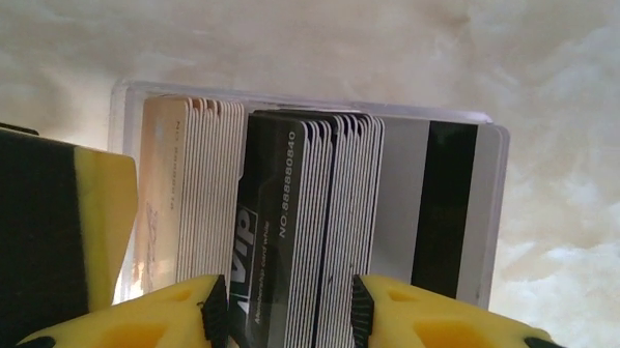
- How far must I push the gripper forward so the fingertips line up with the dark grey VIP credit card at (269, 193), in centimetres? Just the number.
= 1.8
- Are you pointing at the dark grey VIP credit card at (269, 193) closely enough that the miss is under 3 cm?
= yes
